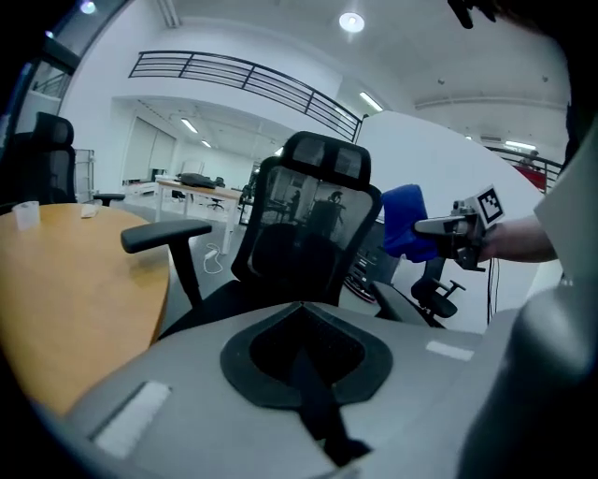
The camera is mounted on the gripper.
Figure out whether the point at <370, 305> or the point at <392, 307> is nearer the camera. point at <392, 307>
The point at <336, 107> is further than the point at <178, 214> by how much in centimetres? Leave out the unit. 46
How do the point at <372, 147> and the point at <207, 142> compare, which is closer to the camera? point at <372, 147>
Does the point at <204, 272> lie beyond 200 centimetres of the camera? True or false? false
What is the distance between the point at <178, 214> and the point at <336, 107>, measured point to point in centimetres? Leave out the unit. 469
